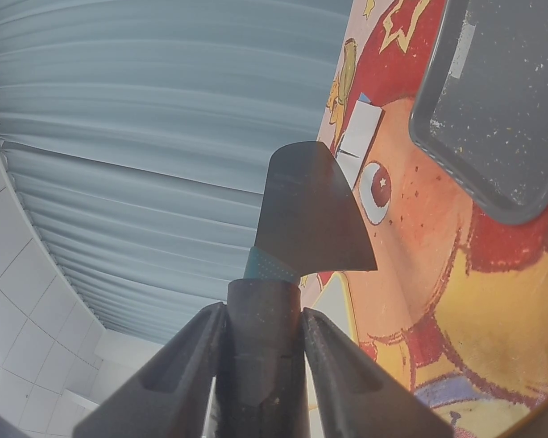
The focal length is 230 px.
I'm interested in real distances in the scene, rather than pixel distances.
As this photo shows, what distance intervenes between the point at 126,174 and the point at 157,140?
304 mm

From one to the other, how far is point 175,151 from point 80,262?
1732 millimetres

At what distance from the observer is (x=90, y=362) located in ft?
8.196

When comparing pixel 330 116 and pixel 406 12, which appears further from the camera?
pixel 330 116

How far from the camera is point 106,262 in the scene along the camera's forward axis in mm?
1729

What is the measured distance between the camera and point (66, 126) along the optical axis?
0.917 meters

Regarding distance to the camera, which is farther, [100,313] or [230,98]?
[100,313]

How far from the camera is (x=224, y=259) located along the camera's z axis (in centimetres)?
156.3

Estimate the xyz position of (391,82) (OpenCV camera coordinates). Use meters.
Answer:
(0.114, -0.127, 0.183)

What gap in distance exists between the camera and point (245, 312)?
7.7 centimetres

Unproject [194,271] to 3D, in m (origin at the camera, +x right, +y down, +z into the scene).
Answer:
(-0.592, 0.400, 1.681)

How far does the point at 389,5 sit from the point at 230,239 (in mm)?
1360

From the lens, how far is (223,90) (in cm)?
84.1

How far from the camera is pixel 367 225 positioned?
211 mm

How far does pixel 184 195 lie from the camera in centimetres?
118.4

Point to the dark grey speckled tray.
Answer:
(525, 55)

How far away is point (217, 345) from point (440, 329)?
11.6 cm

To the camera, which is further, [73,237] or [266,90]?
[73,237]
